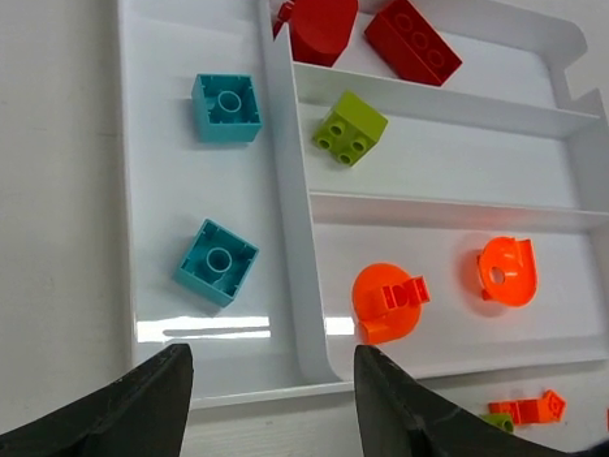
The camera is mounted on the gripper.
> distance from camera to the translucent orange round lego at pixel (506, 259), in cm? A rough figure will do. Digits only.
33
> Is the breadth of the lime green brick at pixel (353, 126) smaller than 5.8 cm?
Yes.
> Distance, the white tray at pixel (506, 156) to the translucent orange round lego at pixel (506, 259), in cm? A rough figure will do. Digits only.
10
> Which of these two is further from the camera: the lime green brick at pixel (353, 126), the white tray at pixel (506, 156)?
white tray
